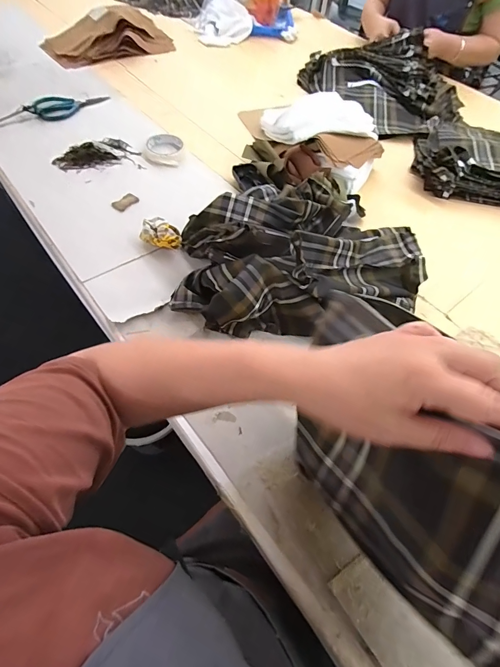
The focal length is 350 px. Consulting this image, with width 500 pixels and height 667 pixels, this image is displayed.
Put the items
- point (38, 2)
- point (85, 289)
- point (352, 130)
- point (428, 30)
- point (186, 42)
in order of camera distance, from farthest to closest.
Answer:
point (38, 2), point (186, 42), point (428, 30), point (352, 130), point (85, 289)

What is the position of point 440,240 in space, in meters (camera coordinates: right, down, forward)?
(0.446, -0.219, 0.811)

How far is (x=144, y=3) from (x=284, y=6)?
1.745ft

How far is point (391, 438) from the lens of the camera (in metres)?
0.218

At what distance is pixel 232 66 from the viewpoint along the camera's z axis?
1065 millimetres

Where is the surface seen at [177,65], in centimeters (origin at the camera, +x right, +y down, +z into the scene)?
(-22.0, -81.4, 105.1)

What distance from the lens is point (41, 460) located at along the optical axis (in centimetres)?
21.2

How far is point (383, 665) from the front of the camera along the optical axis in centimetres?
33.4

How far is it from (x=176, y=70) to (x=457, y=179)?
860 mm

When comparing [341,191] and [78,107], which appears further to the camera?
[78,107]

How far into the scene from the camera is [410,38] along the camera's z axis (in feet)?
3.098

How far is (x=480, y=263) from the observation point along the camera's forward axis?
80.9 centimetres

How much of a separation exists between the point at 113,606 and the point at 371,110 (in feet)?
3.695

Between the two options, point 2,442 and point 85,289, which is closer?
point 2,442

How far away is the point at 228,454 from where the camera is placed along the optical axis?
43.0 cm

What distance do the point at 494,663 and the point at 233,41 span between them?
1.539 m

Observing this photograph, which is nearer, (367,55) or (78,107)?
(78,107)

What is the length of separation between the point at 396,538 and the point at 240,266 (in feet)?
1.179

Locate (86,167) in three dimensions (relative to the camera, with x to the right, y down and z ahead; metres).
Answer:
(-0.350, -0.354, 0.740)

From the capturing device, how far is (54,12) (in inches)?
50.64

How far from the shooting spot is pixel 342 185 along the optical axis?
685 mm

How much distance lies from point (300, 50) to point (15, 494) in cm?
143.5

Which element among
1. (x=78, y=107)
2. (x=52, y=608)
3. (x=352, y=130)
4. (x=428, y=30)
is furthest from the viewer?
(x=428, y=30)
